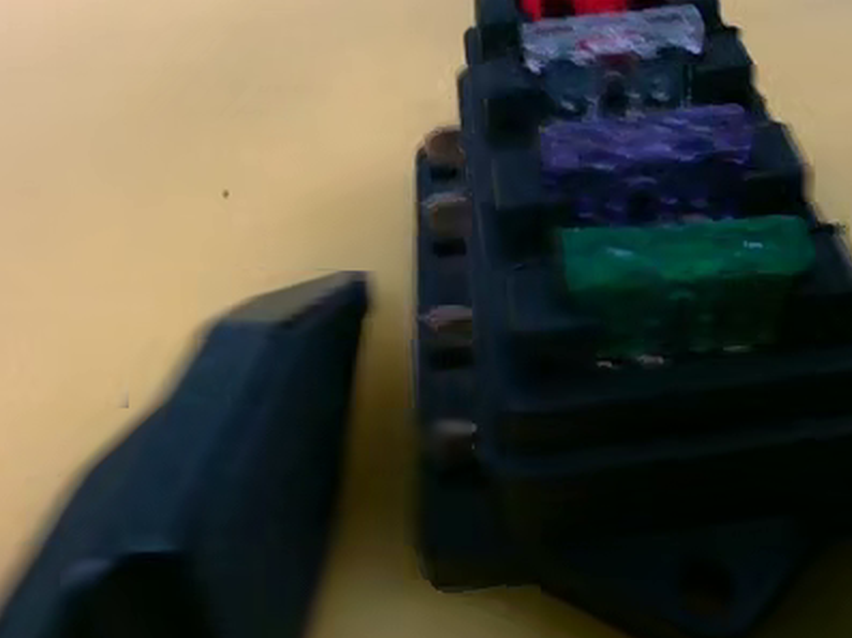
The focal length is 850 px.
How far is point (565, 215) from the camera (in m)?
0.081
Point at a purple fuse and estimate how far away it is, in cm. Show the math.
Location: (677, 162)
Edges: (543, 174), (749, 158)
Apparent size = sqrt((749 - 543)^2 + (174 - 158)^2) = 207 px
Actual size: about 1.9 cm
Depth = focal length * actual size / apparent size = 850 * 1.9 / 207 = 7.8 cm
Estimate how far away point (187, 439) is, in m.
0.063
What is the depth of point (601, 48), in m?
0.095
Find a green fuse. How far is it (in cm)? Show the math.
Location: (685, 288)
Edges: (572, 295), (793, 281)
Apparent size = sqrt((793 - 572)^2 + (295 - 281)^2) = 221 px
Actual size: about 1.9 cm
Depth = focal length * actual size / apparent size = 850 * 1.9 / 221 = 7.3 cm
